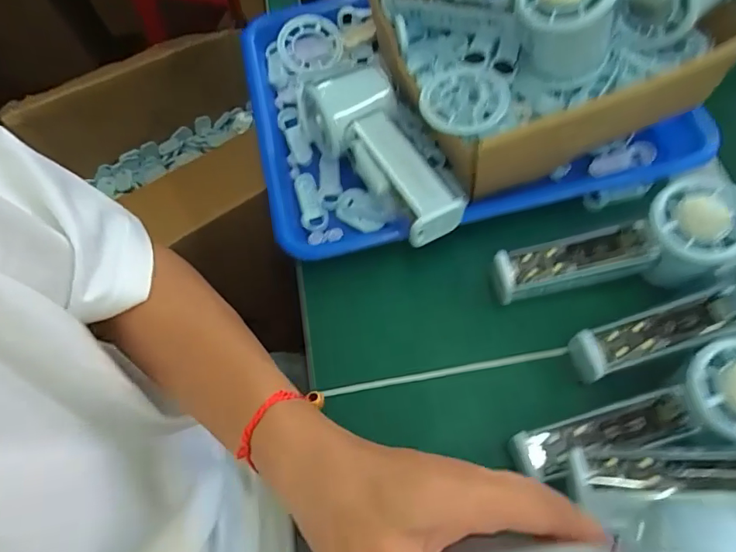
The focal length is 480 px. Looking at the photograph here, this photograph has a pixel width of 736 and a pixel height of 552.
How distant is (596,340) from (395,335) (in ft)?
0.49

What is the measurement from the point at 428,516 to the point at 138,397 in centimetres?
18.1

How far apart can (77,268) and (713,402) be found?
13.55 inches

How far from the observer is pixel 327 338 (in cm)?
39.1

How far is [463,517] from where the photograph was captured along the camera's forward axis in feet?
0.61

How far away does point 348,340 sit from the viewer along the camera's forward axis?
391 millimetres

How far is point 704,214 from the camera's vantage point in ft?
0.98

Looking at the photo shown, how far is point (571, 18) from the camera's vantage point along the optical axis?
278mm

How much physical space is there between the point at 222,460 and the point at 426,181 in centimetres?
23.5

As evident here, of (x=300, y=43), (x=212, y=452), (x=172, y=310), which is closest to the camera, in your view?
(x=172, y=310)

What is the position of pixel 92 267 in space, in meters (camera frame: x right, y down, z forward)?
(-0.145, -0.004, 0.255)

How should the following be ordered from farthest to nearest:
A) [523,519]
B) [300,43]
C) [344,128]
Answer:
[300,43]
[344,128]
[523,519]

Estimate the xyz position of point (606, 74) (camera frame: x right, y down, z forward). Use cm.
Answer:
(16.6, -14.1, 33.8)

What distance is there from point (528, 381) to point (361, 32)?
33.3 cm

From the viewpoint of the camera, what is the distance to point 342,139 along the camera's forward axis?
360mm

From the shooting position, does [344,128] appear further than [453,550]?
Yes

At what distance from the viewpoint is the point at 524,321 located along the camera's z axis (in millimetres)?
372

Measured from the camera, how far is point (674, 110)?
34.9 centimetres

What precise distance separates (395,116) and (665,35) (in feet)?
0.61

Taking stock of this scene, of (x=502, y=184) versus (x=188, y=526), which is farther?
(x=502, y=184)

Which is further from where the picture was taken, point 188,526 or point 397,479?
point 188,526

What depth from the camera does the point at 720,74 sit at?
12.56 inches

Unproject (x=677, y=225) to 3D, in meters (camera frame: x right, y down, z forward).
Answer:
(0.192, -0.031, 0.300)
